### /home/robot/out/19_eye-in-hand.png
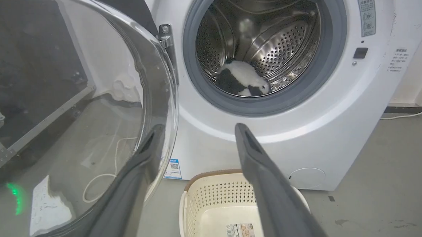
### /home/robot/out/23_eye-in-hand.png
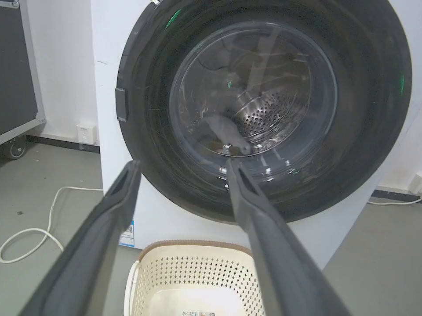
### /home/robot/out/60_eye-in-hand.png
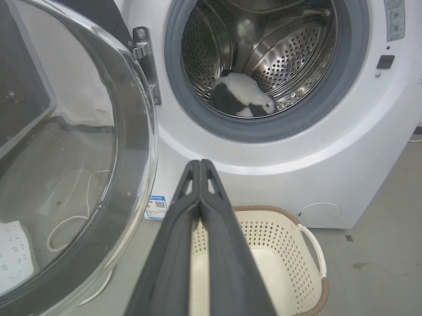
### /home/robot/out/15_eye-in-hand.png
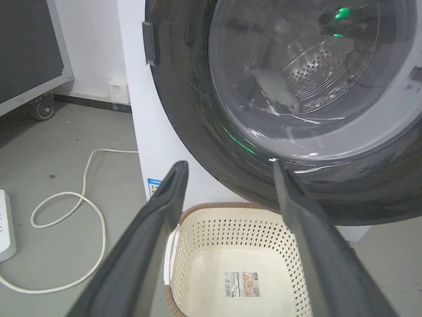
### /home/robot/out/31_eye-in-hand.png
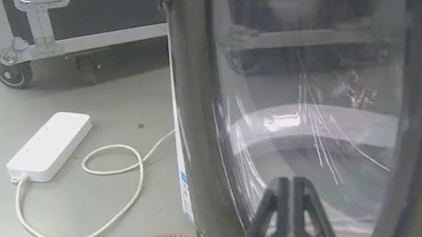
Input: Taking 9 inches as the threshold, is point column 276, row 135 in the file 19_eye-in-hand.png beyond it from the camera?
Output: Yep
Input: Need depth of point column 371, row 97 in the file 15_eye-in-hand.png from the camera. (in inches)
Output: 14.0
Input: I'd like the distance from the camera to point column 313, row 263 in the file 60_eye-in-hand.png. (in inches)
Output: 17.4
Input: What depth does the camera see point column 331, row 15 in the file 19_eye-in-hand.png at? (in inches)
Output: 13.2
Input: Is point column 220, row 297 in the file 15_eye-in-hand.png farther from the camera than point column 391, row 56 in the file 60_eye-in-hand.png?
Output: Yep
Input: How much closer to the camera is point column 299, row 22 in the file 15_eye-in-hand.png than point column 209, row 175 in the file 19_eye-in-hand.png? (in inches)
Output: 7.8
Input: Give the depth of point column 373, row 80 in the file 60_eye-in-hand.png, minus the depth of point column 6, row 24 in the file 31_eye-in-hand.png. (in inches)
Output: -24.8
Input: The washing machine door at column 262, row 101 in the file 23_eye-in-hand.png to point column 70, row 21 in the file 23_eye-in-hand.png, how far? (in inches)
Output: 36.3
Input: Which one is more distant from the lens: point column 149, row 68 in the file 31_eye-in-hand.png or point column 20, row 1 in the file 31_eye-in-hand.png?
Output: point column 149, row 68 in the file 31_eye-in-hand.png
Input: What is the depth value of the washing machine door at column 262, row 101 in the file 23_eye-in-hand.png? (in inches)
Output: 18.0
